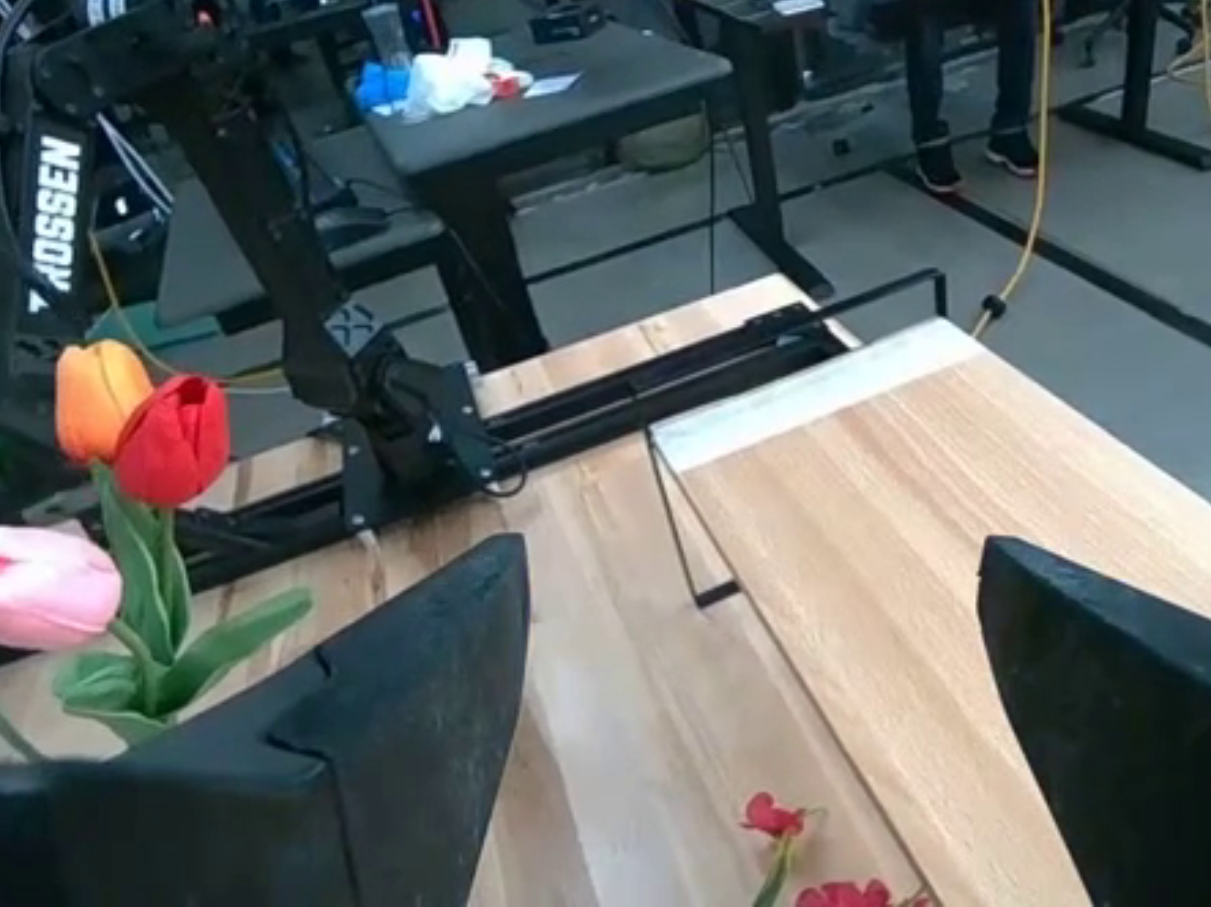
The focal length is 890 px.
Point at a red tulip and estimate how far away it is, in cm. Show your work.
Position in the image: (170, 454)
Edge pixels: (127, 493), (223, 396)
Span in pixels = √((223 - 127)² + (493 - 396)²) = 136 px
True span ≈ 4.3 cm
Distance from the camera = focal length × true span / span in pixels = 890 × 4.3 / 136 = 28.1 cm
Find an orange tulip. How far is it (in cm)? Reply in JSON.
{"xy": [99, 375], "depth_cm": 30.2}
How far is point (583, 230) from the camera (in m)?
3.479
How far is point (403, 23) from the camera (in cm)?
128.4
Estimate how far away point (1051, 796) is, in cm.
9.0
